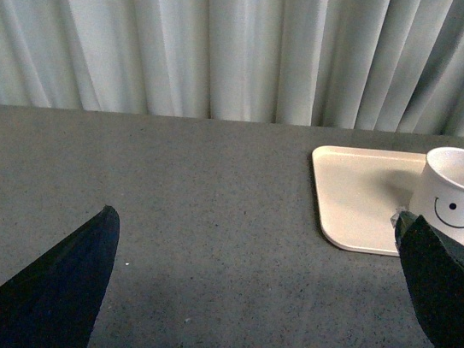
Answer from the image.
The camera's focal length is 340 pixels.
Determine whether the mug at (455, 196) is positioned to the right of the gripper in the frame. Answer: yep
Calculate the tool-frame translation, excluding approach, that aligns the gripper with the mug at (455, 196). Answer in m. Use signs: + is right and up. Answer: (0.236, -0.154)
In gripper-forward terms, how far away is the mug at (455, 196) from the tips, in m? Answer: 0.206
